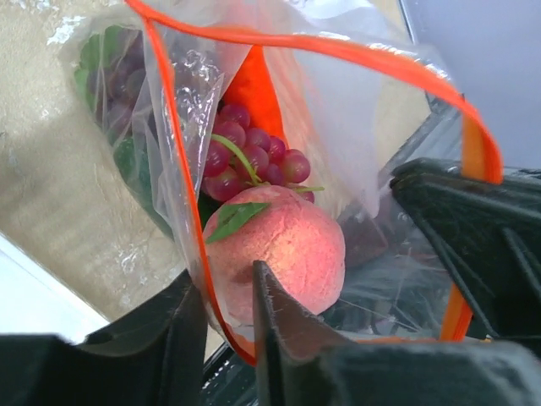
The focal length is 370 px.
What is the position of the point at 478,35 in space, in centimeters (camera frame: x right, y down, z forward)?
(26.4, -21.3, 47.8)

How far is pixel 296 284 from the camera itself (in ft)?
0.490

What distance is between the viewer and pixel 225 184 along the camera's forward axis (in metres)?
0.179

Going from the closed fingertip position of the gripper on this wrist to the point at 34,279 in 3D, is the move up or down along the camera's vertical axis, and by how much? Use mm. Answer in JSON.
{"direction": "down", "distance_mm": 29}

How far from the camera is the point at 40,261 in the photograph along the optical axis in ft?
0.817

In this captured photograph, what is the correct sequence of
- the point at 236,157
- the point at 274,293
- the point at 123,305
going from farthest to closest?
the point at 123,305 > the point at 236,157 > the point at 274,293

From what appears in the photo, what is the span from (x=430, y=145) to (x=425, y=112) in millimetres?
45

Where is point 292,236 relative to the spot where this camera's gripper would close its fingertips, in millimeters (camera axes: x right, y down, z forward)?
(25, -11, 5)

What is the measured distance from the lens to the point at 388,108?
45.8 cm

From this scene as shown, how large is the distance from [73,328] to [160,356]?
234 mm

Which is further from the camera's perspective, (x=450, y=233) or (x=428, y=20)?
(x=428, y=20)

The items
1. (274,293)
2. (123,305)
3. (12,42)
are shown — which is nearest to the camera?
(274,293)

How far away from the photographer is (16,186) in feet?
0.773

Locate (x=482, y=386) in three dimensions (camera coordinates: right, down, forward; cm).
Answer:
(1.8, 1.6, 3.2)

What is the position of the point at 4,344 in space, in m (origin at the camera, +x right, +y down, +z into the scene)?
(-0.025, 0.013, 0.033)

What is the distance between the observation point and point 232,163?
7.09 inches

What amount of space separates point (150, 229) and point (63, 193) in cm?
7.2

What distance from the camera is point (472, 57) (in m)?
0.501

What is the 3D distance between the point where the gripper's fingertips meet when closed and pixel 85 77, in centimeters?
18.2

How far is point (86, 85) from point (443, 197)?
232mm

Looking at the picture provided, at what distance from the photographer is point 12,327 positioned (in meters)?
0.241

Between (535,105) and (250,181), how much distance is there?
19.04 inches

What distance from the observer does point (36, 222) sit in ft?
0.804

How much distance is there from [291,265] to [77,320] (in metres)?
0.204

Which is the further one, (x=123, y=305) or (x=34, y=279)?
(x=123, y=305)

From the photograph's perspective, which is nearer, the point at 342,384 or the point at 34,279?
the point at 342,384

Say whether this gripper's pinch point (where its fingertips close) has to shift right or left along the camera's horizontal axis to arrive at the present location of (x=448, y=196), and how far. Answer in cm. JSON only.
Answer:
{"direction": "right", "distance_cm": 7.3}
